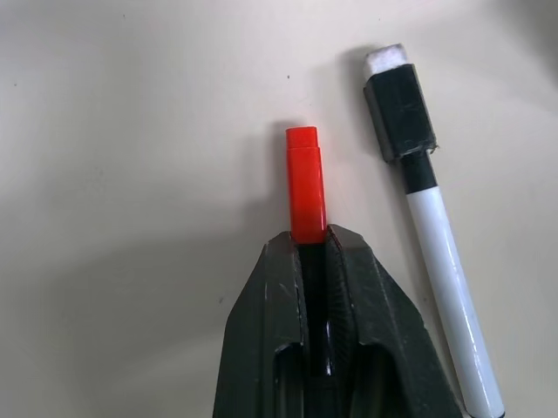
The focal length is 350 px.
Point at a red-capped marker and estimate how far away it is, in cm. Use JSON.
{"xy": [305, 184], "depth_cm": 9.8}
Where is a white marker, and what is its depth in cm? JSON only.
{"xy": [441, 261], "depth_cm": 9.8}
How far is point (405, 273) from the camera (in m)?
0.11
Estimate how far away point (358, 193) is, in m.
0.11
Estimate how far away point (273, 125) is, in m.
0.11
